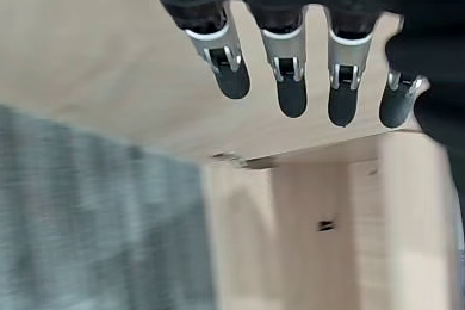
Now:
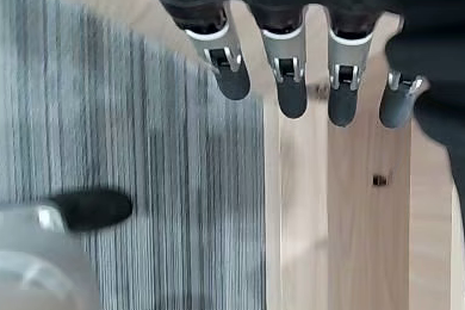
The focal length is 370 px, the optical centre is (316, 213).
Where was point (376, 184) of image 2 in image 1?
[322, 229]
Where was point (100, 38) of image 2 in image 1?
[19, 127]
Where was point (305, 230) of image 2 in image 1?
[258, 287]
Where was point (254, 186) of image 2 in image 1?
[201, 249]
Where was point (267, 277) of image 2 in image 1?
out of view
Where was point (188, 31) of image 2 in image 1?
on the gripper
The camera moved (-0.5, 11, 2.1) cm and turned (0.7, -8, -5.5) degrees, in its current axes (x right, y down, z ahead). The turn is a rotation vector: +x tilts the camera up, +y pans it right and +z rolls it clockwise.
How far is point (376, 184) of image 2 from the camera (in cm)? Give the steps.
In image 1: (322, 229)
Lens distortion: small
Corrected for the turn = (322, 229) rotated by (-0.7, 8, 5.5) degrees = (372, 237)
Disparity in y = 237 - 184 = 53 px
Pixels from centre = 237 - 213 = 24 px
Depth = (focal length * move down - pixels from centre * move ahead) / disparity = (370 * 11 - 24 * 2.1) / 53 = (4070 - 50.4) / 53 = 4019.6 / 53 = 75.8 cm
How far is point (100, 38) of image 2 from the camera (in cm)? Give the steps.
In image 1: (19, 127)
Lens distortion: small
Corrected for the turn = (19, 127) rotated by (-0.7, 8, 5.5) degrees = (105, 116)
Disparity in y = 116 - 38 = 78 px
Pixels from centre = 116 - 213 = -97 px
Depth = (focal length * move down - pixels from centre * move ahead) / disparity = (370 * 11 - (-97) * 2.1) / 78 = (4070 - (-203.7)) / 78 = 4273.7 / 78 = 54.8 cm
